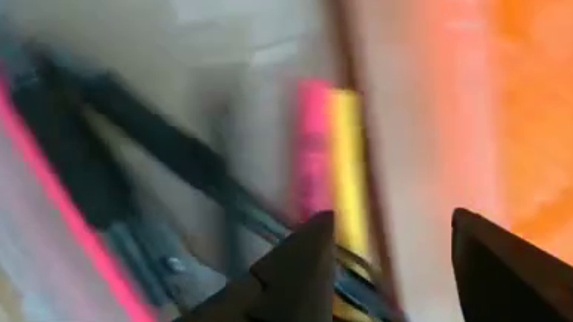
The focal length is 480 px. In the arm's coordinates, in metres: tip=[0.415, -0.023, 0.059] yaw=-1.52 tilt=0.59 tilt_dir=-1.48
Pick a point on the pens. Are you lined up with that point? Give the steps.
Pens: pixel (342, 174)
Where the gripper would land: (276, 150)
Gap right in the picture ≈ 0.022 m
Gap up in the picture ≈ -0.011 m
Picture right, in the arm's axes = (cos(yaw), sin(yaw)) = (cos(-1.52), sin(-1.52)) = (0.051, -0.999)
Picture up, in the arm's axes = (-sin(yaw), cos(yaw)) = (0.999, 0.051)
Move = gap right · picture right + gap up · picture up = 0.022 · (0.051, -0.999) + (-0.011) · (0.999, 0.051) = (-0.010, -0.023) m
Target = tip + move = (0.415, -0.023) + (-0.010, -0.023) = (0.405, -0.046) m
Distance to move = √((-0.010)² + (-0.023)²) = 0.025 m
Lined up (within 0.02 m)? 0.025 ≥ 0.02, so no
